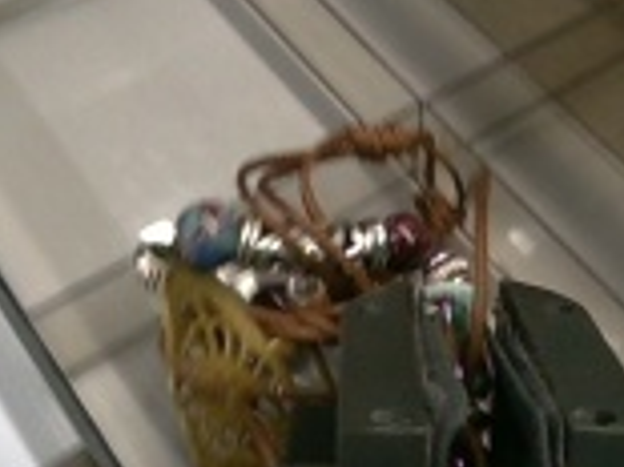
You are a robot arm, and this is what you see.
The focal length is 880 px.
(1) is point (167, 134) closer than 100 mm to the camera
Solution: Nope
(2) Depth of point (146, 2) from the viewer?
Solution: 176 mm
(3) Find the distance between point (26, 464) and the camera.
Solution: 122 mm
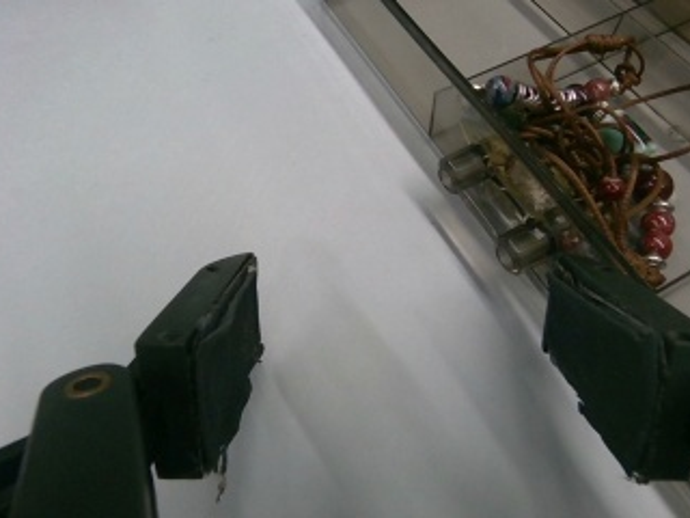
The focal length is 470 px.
(4) is point (606, 199) closer than 180 mm to the camera
Solution: Yep
(5) Depth of point (270, 480) from the viewer?
Solution: 103 mm
(6) Find the distance between point (37, 52) and the camera.
Solution: 172 mm
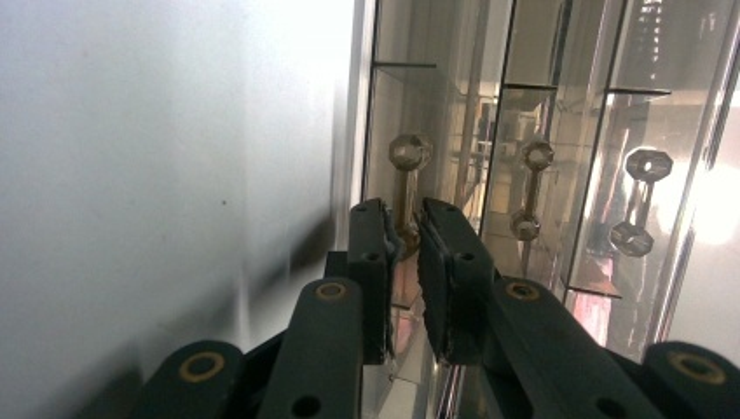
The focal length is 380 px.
(7) is point (232, 330) closer than 100 mm to the camera
Solution: Yep
(8) Depth of point (290, 295) from the viewer?
Solution: 84 mm
(9) Find the distance between point (376, 261) and the camera.
Solution: 73 mm
